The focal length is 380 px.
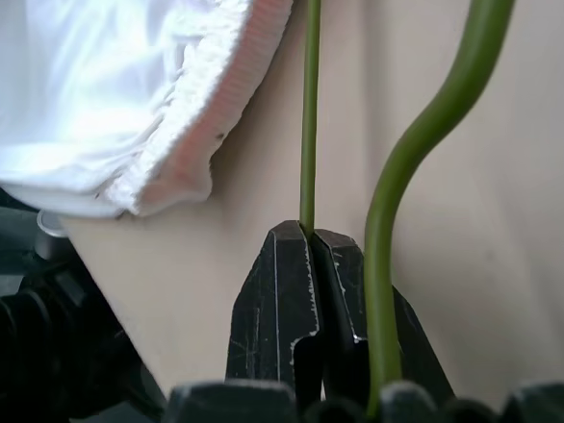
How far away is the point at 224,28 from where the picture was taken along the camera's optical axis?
132 millimetres

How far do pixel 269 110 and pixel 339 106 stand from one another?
0.026 metres

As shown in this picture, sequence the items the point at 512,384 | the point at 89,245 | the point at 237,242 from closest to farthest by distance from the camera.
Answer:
1. the point at 512,384
2. the point at 237,242
3. the point at 89,245

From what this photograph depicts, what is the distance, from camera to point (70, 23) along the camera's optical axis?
0.220 metres

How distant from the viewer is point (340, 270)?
6.7cm

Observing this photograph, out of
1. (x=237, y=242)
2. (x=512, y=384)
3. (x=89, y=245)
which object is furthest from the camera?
(x=89, y=245)

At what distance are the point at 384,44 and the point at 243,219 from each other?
0.244ft

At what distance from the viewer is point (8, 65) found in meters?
0.259

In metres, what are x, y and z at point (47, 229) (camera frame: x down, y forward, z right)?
(0.019, 0.409, -0.254)

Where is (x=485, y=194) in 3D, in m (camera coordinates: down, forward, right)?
(-0.005, 0.103, 0.055)

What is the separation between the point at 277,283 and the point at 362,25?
9.4cm

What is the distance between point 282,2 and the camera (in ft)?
0.421

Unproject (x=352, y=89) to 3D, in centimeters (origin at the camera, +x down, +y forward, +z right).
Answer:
(-3.9, 12.2, 2.3)

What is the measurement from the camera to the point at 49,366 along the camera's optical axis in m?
0.314

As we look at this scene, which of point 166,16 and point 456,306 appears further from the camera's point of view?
point 166,16

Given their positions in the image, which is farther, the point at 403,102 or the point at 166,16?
the point at 166,16

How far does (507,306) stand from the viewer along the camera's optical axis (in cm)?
9.9

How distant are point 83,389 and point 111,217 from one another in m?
0.225

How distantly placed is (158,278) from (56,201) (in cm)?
8.4

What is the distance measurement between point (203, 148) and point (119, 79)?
0.249 ft

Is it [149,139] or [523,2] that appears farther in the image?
[149,139]

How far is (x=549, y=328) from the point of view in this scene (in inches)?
3.72

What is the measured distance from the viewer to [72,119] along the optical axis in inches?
8.11
